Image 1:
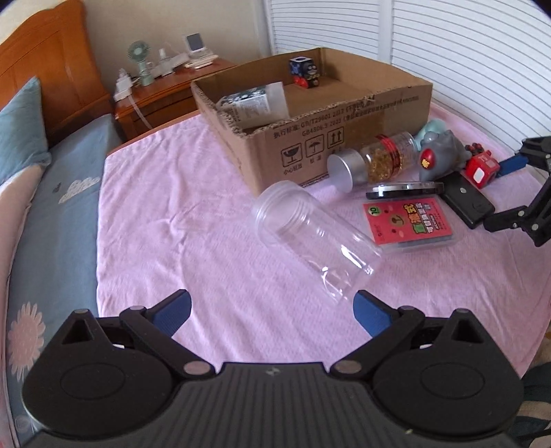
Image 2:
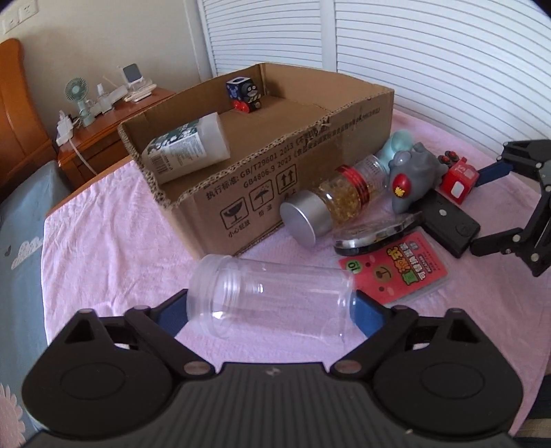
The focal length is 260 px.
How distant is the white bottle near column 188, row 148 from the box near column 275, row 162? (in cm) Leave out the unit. 10.0
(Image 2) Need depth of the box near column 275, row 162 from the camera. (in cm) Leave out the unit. 17.0
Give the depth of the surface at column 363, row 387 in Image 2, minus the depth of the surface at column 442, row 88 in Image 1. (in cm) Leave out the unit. -40.4
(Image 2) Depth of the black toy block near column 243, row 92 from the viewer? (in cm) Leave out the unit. 32.4
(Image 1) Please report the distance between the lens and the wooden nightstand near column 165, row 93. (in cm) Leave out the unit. 72.8
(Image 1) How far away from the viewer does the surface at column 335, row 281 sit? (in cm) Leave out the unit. 18.5
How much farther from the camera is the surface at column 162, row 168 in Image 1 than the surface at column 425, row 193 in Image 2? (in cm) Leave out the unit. 11.4
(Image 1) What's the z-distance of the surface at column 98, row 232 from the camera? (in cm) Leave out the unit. 25.2
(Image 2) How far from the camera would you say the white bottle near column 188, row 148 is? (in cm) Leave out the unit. 22.1
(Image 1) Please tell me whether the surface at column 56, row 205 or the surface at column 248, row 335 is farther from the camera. surface at column 56, row 205
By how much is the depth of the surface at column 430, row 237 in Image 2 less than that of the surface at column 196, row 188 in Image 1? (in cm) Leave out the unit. 8.0
